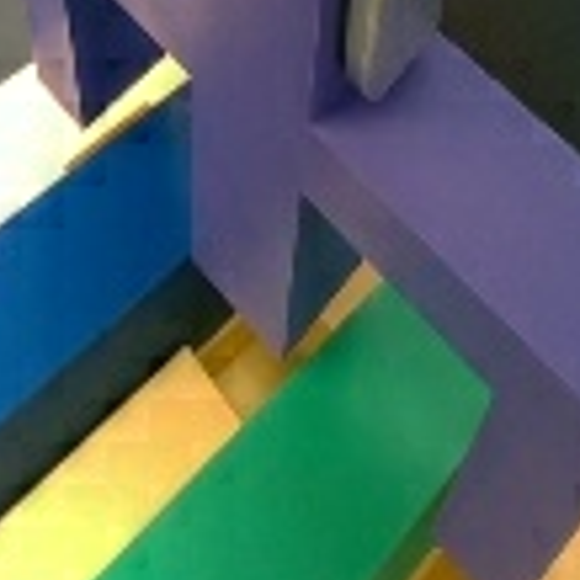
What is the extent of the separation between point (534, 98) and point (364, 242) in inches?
7.15

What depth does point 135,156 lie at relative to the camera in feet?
0.729

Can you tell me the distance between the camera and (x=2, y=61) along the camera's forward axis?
1.125 feet

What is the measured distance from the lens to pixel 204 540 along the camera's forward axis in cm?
18.0

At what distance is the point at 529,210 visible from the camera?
0.438 ft

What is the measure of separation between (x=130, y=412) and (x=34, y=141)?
81mm

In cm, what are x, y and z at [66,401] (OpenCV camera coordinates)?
(-5.5, 2.0, 20.5)

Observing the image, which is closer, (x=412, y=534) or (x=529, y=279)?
(x=529, y=279)

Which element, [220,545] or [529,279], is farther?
[220,545]

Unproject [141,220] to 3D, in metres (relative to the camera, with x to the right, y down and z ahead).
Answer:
(-0.039, -0.014, 0.214)

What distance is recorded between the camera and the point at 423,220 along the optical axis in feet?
0.434

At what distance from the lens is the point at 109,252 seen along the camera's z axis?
209 millimetres

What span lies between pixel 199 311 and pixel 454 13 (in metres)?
0.149

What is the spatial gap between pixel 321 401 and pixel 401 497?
2.4cm

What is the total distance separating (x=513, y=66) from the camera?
1.000 feet

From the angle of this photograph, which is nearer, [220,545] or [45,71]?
[220,545]

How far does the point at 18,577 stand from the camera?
0.659 feet

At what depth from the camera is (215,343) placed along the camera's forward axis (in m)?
0.243

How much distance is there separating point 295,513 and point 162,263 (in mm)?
58

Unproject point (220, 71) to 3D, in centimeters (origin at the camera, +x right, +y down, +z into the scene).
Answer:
(-1.3, -3.0, 14.9)

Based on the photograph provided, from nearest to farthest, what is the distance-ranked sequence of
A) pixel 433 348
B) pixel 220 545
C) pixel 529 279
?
pixel 529 279 → pixel 220 545 → pixel 433 348

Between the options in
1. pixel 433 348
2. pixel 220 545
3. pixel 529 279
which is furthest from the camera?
pixel 433 348
